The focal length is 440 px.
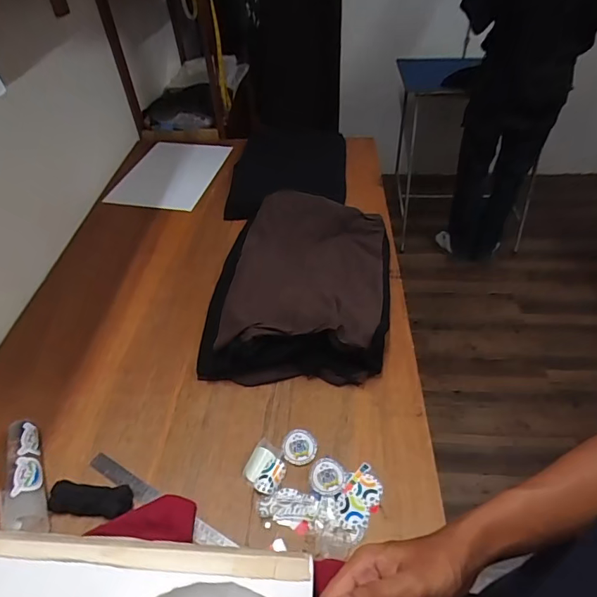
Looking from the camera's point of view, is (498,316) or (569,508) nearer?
(569,508)

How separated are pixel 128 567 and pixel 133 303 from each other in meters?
0.661

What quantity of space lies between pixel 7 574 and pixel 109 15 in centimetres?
161.2

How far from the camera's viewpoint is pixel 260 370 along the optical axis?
0.879m

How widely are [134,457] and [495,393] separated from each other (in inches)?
57.53

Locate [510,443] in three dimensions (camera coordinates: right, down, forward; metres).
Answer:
(0.772, 0.527, 1.615)

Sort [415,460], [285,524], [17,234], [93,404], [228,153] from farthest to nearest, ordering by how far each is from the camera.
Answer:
[228,153] > [17,234] > [93,404] > [415,460] > [285,524]

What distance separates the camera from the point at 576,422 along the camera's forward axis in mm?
1679

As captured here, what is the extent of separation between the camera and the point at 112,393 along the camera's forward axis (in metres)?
0.876

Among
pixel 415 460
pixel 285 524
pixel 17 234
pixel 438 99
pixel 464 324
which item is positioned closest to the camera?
pixel 285 524

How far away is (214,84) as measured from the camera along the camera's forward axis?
160.2cm

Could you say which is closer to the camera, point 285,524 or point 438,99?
point 285,524

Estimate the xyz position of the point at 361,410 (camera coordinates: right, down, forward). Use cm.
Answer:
(11.8, 21.0, 83.4)

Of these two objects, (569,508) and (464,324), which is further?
(464,324)

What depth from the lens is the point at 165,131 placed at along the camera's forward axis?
1.619m

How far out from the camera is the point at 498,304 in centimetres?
213.3

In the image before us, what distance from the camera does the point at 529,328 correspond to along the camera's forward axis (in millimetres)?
2009

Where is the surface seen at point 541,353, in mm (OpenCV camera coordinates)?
(1038, 237, 1899)

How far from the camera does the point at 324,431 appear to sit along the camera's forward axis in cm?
79.7

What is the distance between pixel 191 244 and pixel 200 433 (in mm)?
531

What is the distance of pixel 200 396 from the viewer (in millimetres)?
865

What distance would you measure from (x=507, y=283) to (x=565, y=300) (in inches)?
10.44

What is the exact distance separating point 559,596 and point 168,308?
2.872 feet
